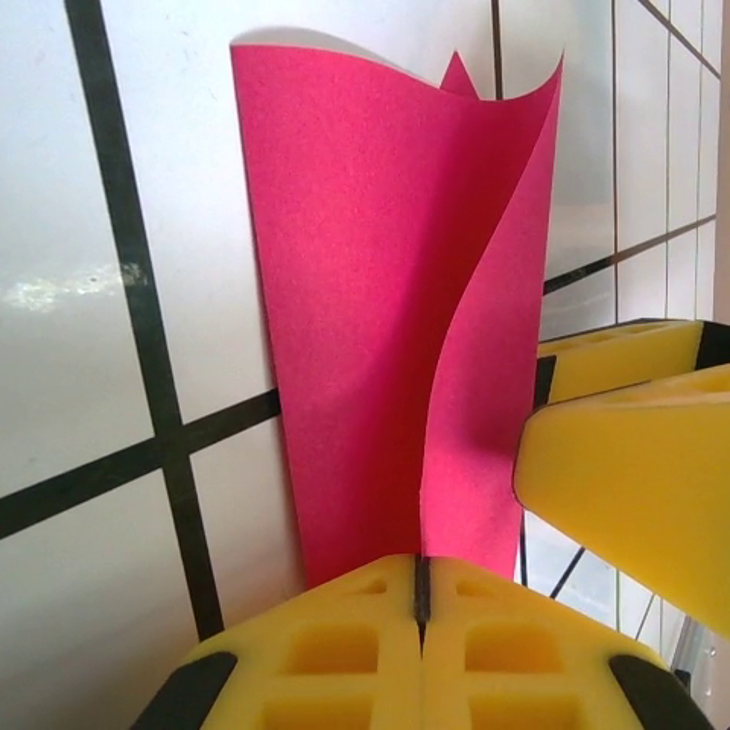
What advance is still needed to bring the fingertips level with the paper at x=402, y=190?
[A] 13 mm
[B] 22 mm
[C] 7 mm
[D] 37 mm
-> D
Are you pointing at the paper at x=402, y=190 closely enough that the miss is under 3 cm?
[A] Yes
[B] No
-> B
